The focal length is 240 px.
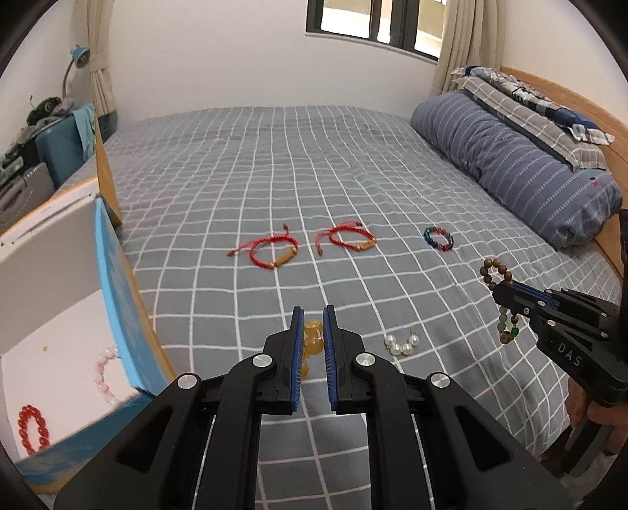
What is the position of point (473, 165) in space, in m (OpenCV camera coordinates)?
(0.562, -0.321, 0.662)

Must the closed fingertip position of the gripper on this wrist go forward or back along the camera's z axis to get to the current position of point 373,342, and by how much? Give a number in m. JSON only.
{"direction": "forward", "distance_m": 0.101}

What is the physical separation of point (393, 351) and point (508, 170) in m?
0.648

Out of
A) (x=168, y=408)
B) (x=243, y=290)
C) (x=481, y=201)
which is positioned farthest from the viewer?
(x=481, y=201)

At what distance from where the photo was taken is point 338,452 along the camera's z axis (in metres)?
0.150

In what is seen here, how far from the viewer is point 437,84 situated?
34.71 inches

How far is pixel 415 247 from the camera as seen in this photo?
0.353 metres

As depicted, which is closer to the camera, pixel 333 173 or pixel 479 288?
pixel 479 288

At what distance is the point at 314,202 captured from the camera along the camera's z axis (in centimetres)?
43.9

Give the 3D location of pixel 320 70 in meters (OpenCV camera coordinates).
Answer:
(0.037, -0.870, 0.876)

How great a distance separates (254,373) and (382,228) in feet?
1.168

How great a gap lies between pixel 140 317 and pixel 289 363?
0.603 ft

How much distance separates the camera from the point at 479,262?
341 mm

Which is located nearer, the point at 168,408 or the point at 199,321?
the point at 168,408

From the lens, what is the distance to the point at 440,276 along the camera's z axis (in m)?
0.309

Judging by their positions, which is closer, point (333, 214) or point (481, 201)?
point (333, 214)

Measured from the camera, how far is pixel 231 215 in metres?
0.383

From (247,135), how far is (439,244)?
706 mm

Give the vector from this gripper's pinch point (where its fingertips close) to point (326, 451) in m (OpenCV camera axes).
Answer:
(0.012, 0.125, 0.021)

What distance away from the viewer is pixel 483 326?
24.7 centimetres

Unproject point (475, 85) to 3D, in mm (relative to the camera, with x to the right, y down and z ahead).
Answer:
(648, -681, 600)

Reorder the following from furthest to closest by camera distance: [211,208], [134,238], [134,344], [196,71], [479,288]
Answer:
1. [196,71]
2. [211,208]
3. [134,238]
4. [479,288]
5. [134,344]

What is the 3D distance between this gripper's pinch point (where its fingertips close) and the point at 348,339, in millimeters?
44

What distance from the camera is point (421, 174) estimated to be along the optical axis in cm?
62.8

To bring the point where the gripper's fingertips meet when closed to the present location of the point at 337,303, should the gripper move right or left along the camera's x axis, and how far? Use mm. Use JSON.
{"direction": "right", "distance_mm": 28}

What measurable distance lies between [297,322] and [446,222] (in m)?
0.432

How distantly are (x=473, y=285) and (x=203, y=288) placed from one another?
37.1cm
